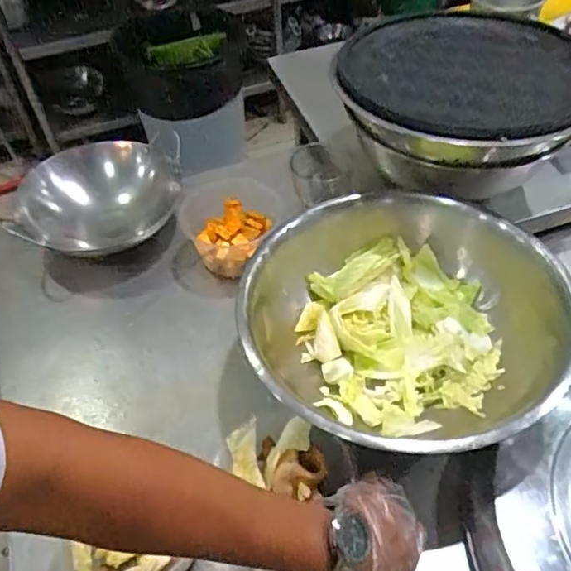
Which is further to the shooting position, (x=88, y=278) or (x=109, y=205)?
(x=109, y=205)

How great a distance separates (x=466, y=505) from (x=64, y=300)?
0.621 metres

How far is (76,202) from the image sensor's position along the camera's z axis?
36.95 inches

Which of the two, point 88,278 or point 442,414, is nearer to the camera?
point 442,414

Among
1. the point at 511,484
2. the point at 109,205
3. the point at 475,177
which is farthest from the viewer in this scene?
the point at 109,205

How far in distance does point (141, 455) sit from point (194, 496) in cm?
4.5

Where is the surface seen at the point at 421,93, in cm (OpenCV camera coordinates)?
(19.0, -26.7, 80.4)

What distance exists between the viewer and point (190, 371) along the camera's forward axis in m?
0.773

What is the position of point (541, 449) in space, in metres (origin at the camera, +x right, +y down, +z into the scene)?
(0.269, 0.173, 0.587)

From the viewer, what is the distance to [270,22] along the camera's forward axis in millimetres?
2235

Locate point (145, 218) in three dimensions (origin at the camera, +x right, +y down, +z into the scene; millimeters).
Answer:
(-218, -103, 881)

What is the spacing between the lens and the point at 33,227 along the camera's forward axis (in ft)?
2.766

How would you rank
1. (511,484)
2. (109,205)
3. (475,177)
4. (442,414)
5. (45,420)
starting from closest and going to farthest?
1. (45,420)
2. (511,484)
3. (442,414)
4. (475,177)
5. (109,205)

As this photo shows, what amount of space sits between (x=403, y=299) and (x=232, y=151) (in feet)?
1.416

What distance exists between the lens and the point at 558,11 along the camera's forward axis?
1051 millimetres

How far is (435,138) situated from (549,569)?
478 mm

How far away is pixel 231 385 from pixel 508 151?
0.462 meters

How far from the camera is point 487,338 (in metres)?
0.701

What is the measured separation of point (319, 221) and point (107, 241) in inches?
13.61

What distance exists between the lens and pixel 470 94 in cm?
80.8

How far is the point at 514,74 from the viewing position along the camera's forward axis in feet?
2.684

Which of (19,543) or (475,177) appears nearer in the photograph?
(19,543)

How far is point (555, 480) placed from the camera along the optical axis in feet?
1.854
